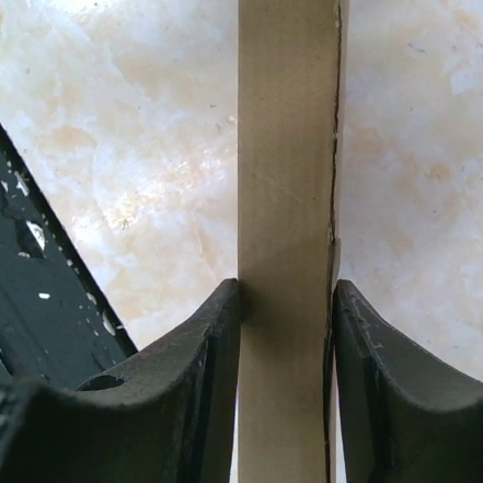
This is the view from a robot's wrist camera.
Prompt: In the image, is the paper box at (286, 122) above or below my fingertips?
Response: above

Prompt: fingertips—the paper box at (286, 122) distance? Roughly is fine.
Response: 5 cm

